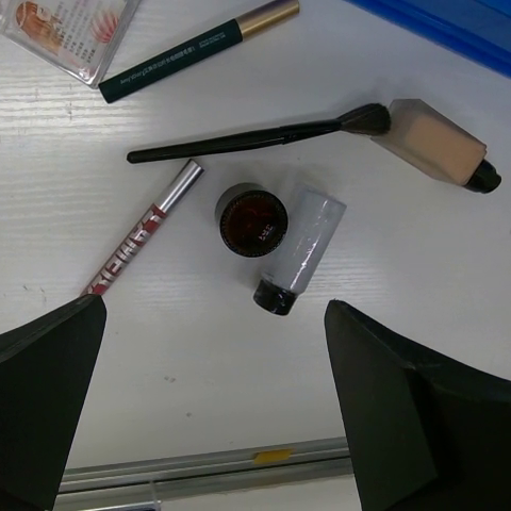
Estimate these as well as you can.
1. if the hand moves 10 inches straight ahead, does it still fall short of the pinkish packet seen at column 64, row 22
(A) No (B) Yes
A
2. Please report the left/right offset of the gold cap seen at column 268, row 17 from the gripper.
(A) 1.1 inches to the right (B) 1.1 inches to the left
A
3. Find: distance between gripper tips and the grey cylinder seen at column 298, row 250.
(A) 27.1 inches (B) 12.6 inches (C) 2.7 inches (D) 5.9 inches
D
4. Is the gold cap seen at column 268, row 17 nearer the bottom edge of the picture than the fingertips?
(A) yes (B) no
B
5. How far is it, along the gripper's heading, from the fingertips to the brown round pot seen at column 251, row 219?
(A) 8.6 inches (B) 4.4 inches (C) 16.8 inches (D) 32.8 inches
B
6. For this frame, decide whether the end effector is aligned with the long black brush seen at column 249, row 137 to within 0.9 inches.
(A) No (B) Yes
A
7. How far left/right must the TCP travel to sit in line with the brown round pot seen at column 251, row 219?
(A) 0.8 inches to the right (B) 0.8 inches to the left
A
